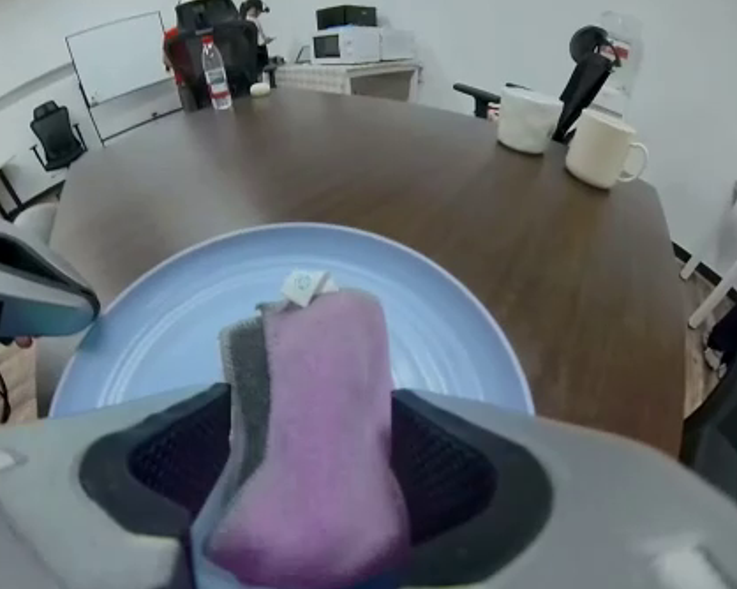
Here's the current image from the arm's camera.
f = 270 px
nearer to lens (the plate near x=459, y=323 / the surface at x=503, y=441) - the surface at x=503, y=441
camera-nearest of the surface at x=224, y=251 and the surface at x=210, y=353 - the surface at x=210, y=353
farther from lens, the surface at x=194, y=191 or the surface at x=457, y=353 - the surface at x=194, y=191
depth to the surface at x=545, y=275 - 221 mm
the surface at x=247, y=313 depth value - 172 mm
